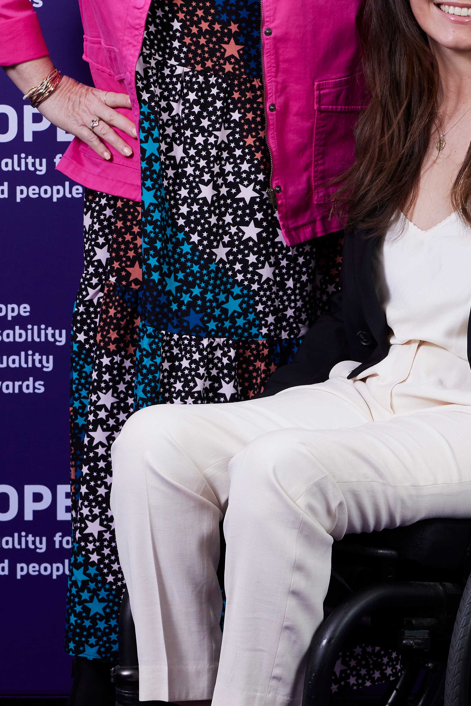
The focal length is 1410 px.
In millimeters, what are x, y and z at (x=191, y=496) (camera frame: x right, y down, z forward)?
(-56, 184, 1829)

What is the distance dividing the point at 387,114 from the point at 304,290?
1.17 ft

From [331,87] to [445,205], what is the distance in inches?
13.0

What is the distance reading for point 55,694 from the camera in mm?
2910

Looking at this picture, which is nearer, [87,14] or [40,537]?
[87,14]

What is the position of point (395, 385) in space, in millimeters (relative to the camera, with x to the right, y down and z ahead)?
(230, 47, 2014)

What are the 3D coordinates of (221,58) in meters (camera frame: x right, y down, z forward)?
(-0.02, -0.46, 2.18)

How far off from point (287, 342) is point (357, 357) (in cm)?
22

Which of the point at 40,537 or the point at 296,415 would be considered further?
the point at 40,537

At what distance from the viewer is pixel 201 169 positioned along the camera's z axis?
2.22m

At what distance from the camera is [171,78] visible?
2.20m

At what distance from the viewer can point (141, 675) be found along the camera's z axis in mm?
1864

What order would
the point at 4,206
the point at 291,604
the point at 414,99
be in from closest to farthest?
1. the point at 291,604
2. the point at 414,99
3. the point at 4,206

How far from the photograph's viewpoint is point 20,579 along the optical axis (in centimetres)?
289

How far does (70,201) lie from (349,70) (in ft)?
2.44

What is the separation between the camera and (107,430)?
239 cm

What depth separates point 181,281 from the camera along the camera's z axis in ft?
7.37

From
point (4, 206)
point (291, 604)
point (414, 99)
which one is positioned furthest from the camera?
point (4, 206)

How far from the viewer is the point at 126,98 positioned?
2.26 metres

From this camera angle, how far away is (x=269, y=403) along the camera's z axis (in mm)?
2015

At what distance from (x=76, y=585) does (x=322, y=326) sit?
25.6 inches

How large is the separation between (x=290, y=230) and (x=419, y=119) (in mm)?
293
